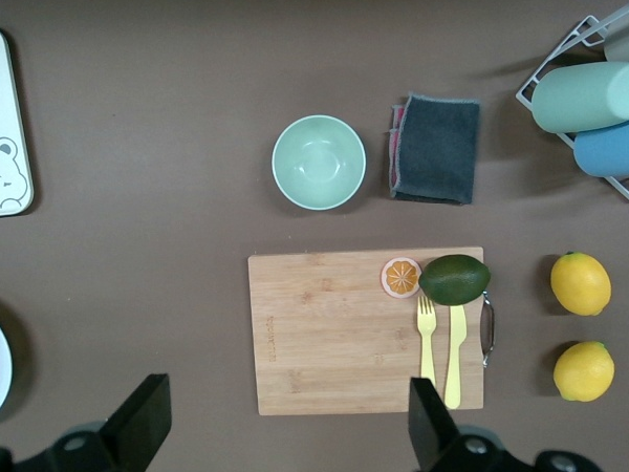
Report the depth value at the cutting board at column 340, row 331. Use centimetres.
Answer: Depth: 57.9 centimetres.
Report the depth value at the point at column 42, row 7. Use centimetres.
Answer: The camera is 57.4 centimetres from the point at column 42, row 7.
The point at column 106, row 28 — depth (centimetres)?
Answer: 57.2 centimetres from the camera.
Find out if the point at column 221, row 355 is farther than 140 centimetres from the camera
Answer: no
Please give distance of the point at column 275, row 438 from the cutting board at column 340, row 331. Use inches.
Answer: Roughly 7.9 inches in a straight line.
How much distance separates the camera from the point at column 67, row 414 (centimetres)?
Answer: It's about 62.8 centimetres away.
